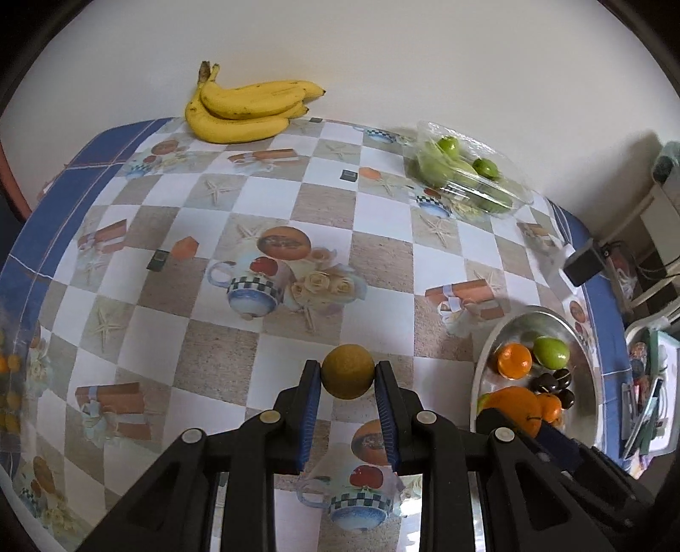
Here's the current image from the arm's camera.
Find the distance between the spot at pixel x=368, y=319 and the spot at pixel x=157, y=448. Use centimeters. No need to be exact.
I'd say 22 centimeters.
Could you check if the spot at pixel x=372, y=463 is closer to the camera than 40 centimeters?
Yes.
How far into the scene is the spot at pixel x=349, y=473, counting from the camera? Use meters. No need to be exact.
That's 0.17 meters.
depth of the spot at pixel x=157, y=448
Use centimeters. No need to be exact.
Around 14 centimeters.
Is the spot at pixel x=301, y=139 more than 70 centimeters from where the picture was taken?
No.
